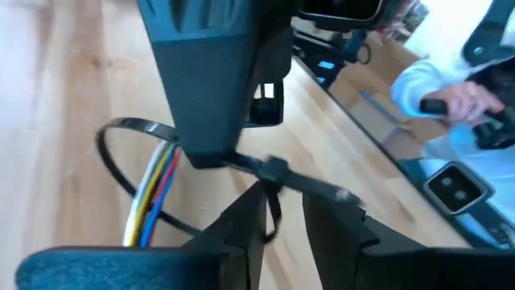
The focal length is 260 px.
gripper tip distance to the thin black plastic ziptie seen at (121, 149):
5.0 inches
